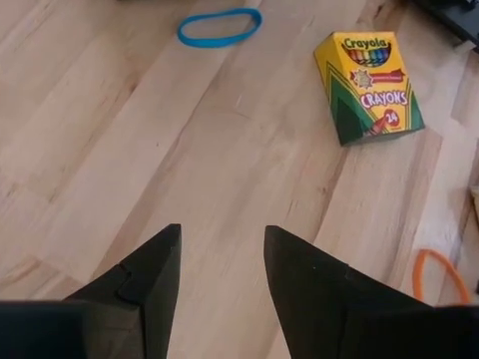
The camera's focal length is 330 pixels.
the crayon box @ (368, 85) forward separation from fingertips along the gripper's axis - 19.4 cm
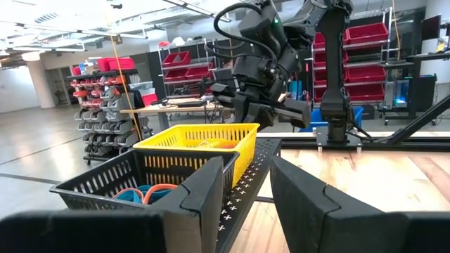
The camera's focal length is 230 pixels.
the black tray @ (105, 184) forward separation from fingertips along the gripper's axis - 13.3 cm
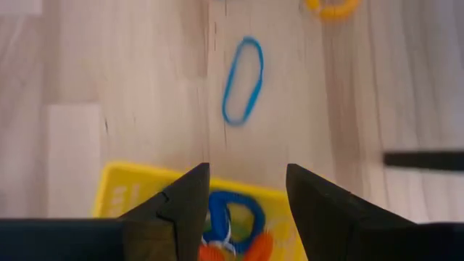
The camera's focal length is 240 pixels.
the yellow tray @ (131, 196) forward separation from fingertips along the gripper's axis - 5.0 cm
